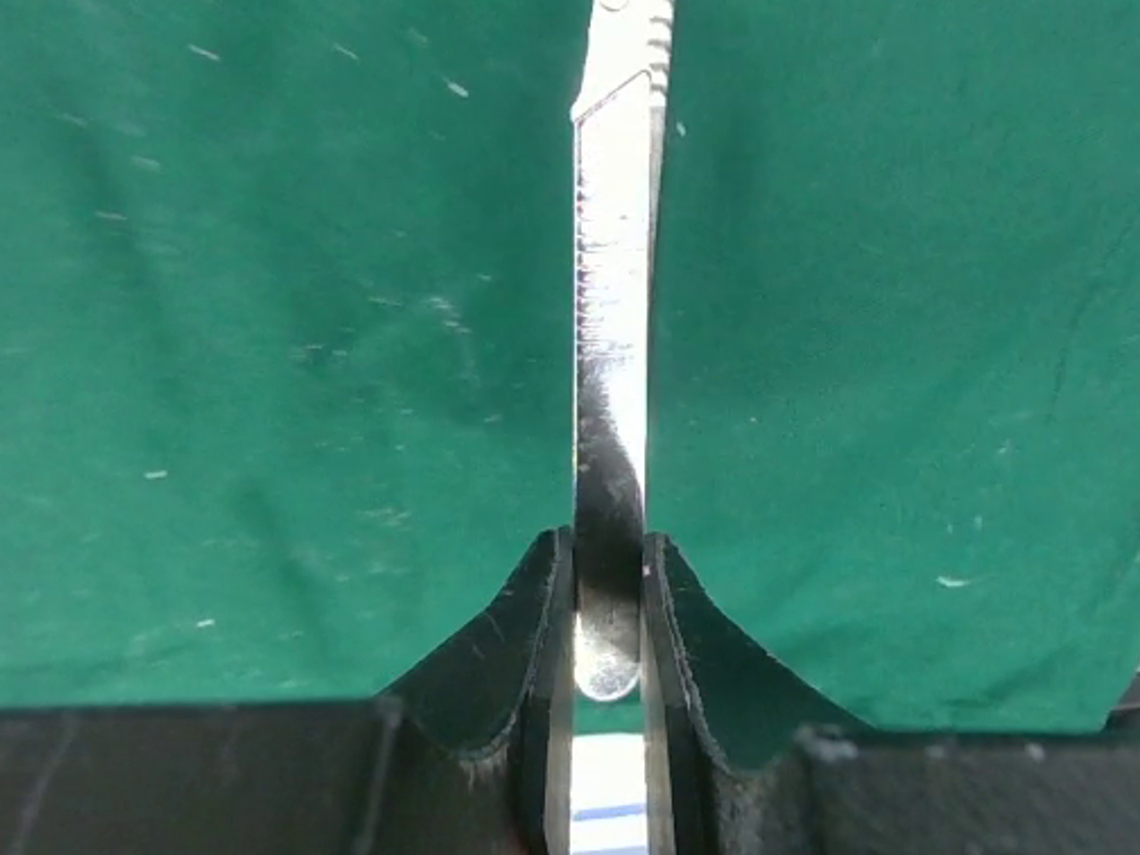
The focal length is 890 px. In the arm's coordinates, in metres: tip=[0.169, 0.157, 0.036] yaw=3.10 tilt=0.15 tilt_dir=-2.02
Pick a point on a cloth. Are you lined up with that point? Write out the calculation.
Cloth: pixel (225, 157)
Going straight down, the gripper lands at: (609, 555)
Offset right in the picture ≈ -0.053 m
Offset up in the picture ≈ 0.060 m
Picture right, in the arm's axes = (cos(yaw), sin(yaw)) = (cos(3.10), sin(3.10)) = (-0.999, 0.042)
Picture up, in the arm's axes = (-sin(yaw), cos(yaw)) = (-0.042, -0.999)
Move = offset right × picture right + offset up × picture up = -0.053 × (-0.999, 0.042) + 0.060 × (-0.042, -0.999) = (0.050, -0.062) m
Goal = tip + move = (0.169, 0.157) + (0.050, -0.062) = (0.219, 0.095) m
Length of the move = √(0.050² + (-0.062)²) = 0.080 m
Lined up (within 0.02 m)? 0.080 ≥ 0.02, so no
